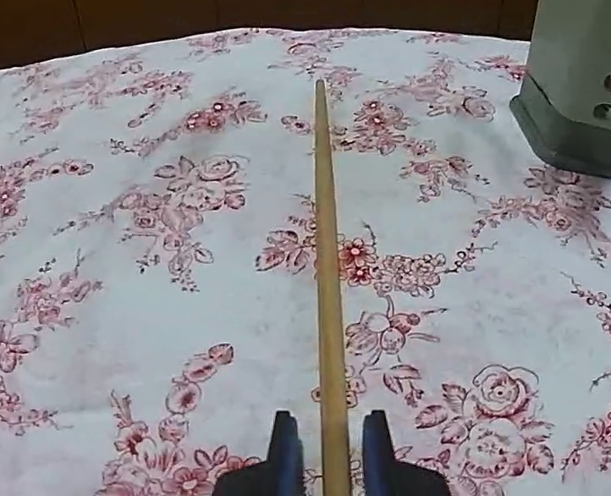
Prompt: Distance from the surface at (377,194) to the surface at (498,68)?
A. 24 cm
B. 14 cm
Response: B

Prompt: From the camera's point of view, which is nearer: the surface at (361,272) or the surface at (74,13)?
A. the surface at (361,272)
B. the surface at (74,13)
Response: A

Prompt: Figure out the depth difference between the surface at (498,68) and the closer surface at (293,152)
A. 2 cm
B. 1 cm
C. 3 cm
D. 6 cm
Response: D

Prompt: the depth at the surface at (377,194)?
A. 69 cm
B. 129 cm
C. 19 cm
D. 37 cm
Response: C

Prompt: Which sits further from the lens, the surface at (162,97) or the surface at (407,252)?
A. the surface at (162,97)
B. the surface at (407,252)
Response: A

